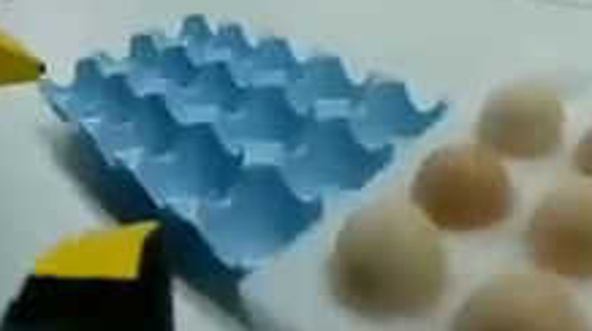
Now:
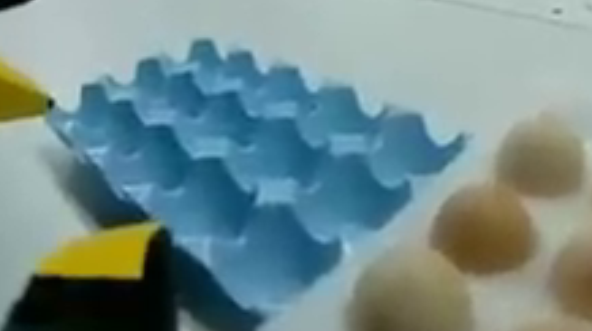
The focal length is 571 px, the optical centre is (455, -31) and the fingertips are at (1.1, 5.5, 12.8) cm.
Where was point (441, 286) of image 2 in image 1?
[418, 240]
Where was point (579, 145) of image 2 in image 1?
[558, 108]
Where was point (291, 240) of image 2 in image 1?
[276, 200]
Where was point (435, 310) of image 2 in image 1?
[413, 263]
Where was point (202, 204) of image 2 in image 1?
[190, 168]
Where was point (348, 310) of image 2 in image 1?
[329, 264]
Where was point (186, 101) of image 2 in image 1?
[177, 72]
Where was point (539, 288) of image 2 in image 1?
[515, 243]
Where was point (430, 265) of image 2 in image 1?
[409, 220]
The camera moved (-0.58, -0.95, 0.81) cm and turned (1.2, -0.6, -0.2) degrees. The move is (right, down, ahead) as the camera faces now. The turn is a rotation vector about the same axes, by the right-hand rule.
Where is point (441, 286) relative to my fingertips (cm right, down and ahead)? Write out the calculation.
Match in image 1: (418, 240)
Lens distortion: too large to triangulate
Depth ≈ 15.8 cm
Right of the camera ≈ -0.5 cm
Down from the camera ≈ 9.9 cm
From the fingertips = (right, down, depth) - fingertips = (-0.5, 9.9, 15.8) - (1.1, 5.5, 12.8) = (-1.6, 4.4, 3.0) cm
Would closing now pinch that exact spot? no
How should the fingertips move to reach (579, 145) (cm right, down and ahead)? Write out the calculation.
Match in image 1: (558, 108)
Lens distortion: too large to triangulate
Depth ≈ 24.0 cm
Right of the camera ≈ 5.5 cm
Down from the camera ≈ 7.8 cm
From the fingertips = (right, down, depth) - fingertips = (5.5, 7.8, 24.0) - (1.1, 5.5, 12.8) = (4.4, 2.3, 11.2) cm
Would closing now pinch that exact spot? no
